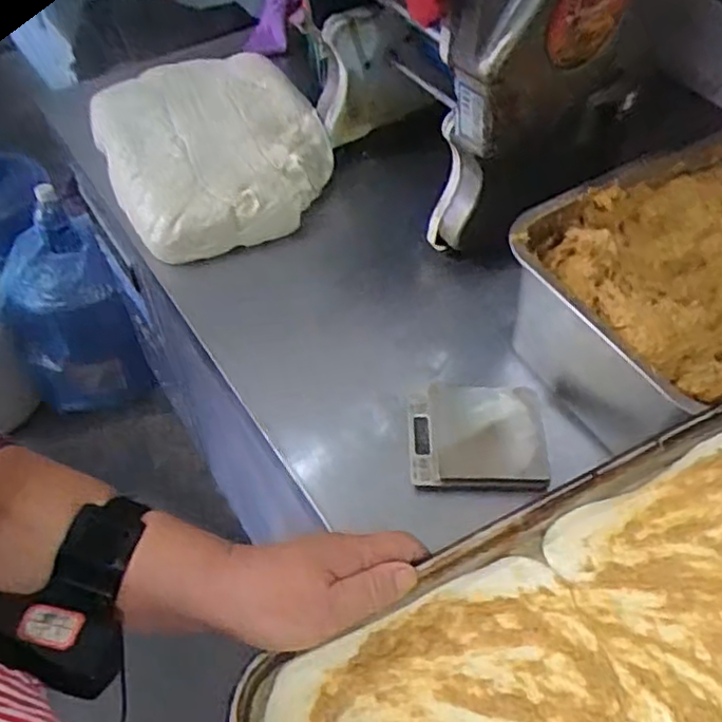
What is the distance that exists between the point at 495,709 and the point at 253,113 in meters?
0.730

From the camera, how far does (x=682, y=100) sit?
811 millimetres

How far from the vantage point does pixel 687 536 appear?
0.427 m

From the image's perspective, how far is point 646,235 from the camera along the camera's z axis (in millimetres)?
705

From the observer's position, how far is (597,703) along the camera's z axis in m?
0.371

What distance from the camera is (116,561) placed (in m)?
0.369

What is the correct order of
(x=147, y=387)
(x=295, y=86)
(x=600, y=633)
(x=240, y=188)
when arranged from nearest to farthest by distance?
1. (x=600, y=633)
2. (x=240, y=188)
3. (x=295, y=86)
4. (x=147, y=387)

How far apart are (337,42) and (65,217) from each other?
69.4 centimetres

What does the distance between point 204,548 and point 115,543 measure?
46 millimetres

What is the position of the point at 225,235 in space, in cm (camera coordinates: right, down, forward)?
(-15.1, -13.9, 78.7)

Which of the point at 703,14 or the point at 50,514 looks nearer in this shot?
the point at 50,514

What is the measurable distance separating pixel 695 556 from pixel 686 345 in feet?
0.661

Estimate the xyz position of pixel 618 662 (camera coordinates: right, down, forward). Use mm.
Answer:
(139, 163, 383)

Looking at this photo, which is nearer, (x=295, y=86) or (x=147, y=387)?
(x=295, y=86)

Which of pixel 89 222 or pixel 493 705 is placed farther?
pixel 89 222

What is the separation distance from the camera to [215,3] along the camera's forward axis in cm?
132.4

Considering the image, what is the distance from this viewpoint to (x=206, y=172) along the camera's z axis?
788mm

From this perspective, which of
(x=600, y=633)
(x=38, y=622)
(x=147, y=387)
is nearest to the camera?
(x=38, y=622)

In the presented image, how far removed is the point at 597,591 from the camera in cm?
40.6

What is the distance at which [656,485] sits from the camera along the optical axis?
45.4cm

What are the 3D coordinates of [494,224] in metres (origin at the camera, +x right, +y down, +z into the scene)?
(0.143, -0.146, 0.757)

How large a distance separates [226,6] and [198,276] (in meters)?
0.736

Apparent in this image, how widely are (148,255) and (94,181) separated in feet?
0.575
